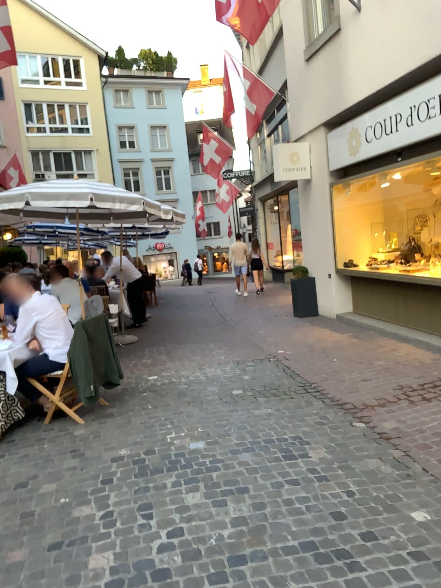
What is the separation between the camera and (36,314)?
14.2 ft

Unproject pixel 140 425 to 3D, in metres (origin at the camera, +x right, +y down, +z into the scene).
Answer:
(-0.65, 1.12, 4.02)

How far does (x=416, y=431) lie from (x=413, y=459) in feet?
1.37

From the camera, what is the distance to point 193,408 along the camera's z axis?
14.1 ft

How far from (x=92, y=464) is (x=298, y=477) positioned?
55.6 inches

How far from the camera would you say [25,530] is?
262 centimetres

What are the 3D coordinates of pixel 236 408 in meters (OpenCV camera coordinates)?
(0.15, 1.05, 4.25)

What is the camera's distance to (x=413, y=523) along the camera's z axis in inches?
96.3

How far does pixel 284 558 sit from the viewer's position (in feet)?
7.29

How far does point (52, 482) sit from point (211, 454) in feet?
3.40

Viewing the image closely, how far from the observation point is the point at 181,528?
2498 millimetres

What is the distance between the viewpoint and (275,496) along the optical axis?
275 cm

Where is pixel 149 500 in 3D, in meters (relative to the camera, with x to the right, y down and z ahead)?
(-0.40, 1.21, 2.78)

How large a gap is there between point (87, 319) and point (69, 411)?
801 mm

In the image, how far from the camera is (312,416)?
4004 millimetres

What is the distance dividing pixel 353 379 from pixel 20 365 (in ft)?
10.1

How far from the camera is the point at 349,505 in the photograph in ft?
8.61
